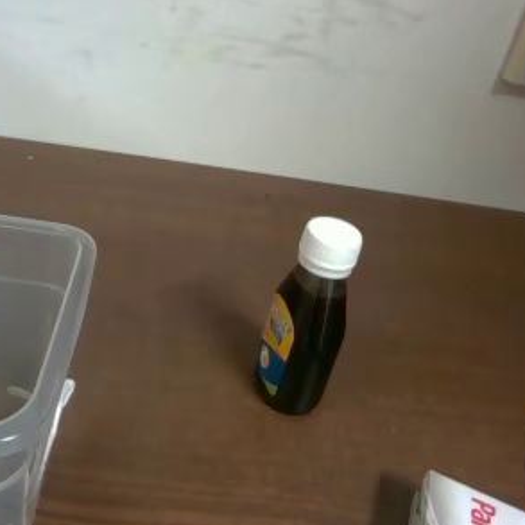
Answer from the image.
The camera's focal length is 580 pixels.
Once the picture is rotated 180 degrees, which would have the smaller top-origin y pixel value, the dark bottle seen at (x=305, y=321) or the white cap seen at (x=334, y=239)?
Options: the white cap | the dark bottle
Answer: the dark bottle
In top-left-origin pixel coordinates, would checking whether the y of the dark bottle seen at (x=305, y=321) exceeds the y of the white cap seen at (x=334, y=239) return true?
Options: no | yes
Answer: yes
